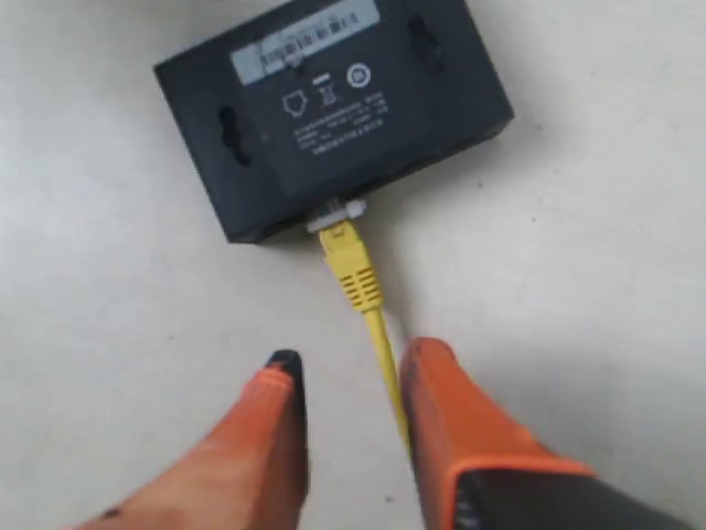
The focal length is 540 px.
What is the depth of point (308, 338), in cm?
16.9
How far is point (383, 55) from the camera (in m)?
0.143
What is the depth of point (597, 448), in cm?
16.1
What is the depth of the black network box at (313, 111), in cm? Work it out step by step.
Physical size ≈ 8.3 cm
Endpoints: (194, 164), (480, 37)
Size in pixels = √((480 − 194)² + (164 − 37)²) = 313 px
Depth = focal length × physical size / size in pixels = 540 × 8.3 / 313 = 14.3 cm
